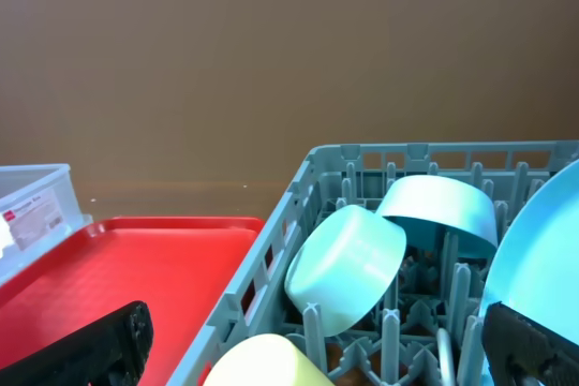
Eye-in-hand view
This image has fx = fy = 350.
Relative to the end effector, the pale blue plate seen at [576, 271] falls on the right.
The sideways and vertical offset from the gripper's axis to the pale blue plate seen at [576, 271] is 15 centimetres right and 6 centimetres down.
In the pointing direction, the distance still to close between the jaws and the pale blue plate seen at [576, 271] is 9 centimetres.
